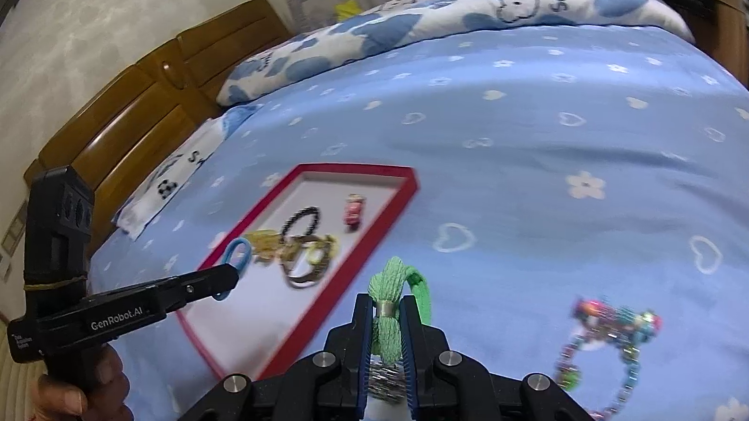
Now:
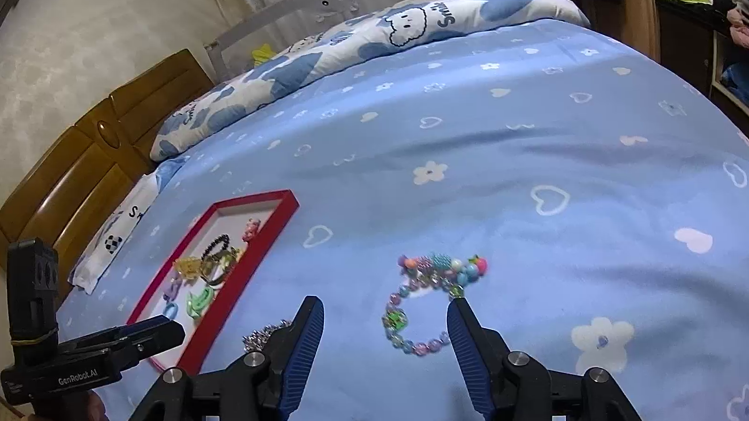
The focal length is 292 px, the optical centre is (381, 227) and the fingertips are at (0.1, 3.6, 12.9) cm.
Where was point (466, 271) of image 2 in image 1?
[645, 330]
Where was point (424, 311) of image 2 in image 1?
[597, 369]
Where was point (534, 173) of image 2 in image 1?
[691, 218]
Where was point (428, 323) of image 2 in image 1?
[600, 386]
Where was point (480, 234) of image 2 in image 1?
[650, 282]
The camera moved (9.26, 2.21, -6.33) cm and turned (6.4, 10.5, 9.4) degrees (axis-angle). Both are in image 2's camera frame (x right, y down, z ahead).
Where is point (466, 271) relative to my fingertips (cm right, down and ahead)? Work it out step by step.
Same point in image 1: (645, 330)
Lens distortion: too large to triangulate
Depth ~ 20.9 cm
Right of the camera ~ 6.3 cm
Down from the camera ~ 3.3 cm
Offset = (right, down, depth) - fingertips = (6.3, 3.3, 20.9) - (0.1, 3.6, 12.9) = (6.2, -0.3, 8.0) cm
If I closed now, would that point be between the fingertips? no
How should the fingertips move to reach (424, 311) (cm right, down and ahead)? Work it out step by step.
Same point in image 1: (597, 369)
Lens distortion: too large to triangulate
Depth ~ 20.7 cm
Right of the camera ~ 3.2 cm
Down from the camera ~ 6.1 cm
Offset = (right, down, depth) - fingertips = (3.2, 6.1, 20.7) - (0.1, 3.6, 12.9) = (3.1, 2.5, 7.8) cm
If I closed now, would that point be between the fingertips? no
